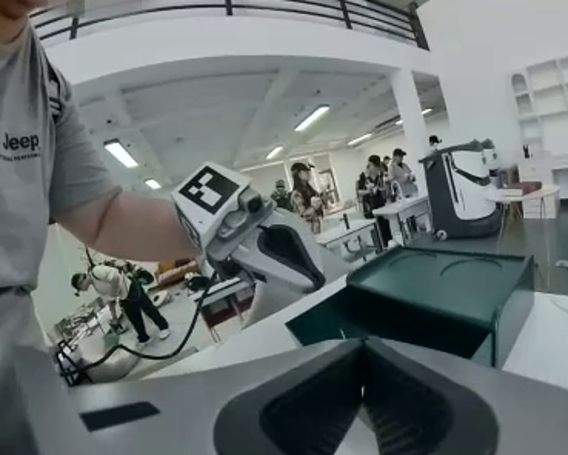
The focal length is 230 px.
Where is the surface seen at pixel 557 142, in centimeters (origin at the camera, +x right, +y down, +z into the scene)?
(302.5, -104.5, 136.4)

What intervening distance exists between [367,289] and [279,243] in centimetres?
13.7

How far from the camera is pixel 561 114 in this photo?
1232 mm

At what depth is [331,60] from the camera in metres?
2.228

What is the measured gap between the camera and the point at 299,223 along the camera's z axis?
291 mm

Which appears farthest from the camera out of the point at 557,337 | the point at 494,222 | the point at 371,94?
the point at 371,94

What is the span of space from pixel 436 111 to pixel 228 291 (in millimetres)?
5765

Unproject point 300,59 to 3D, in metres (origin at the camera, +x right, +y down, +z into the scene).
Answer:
(0.069, -1.736, 2.149)

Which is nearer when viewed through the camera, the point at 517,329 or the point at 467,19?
the point at 517,329

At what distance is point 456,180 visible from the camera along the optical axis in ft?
6.254

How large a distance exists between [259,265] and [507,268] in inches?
11.61

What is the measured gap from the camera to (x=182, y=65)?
6.144 feet

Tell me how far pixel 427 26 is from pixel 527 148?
260.4cm

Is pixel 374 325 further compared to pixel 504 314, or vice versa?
pixel 374 325

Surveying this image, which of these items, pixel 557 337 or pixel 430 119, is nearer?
pixel 557 337

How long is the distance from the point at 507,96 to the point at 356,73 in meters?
2.165

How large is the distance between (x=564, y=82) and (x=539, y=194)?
2.175 meters

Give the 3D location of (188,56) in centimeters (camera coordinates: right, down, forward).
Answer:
(-90.7, -141.8, 179.7)

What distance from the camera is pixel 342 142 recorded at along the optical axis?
5.357 m

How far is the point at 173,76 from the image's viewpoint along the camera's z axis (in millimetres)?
2257

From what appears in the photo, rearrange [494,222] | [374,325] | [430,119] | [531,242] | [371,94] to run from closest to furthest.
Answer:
1. [374,325]
2. [531,242]
3. [494,222]
4. [371,94]
5. [430,119]

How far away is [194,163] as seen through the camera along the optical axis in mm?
5769

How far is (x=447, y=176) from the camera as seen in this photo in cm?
198.8
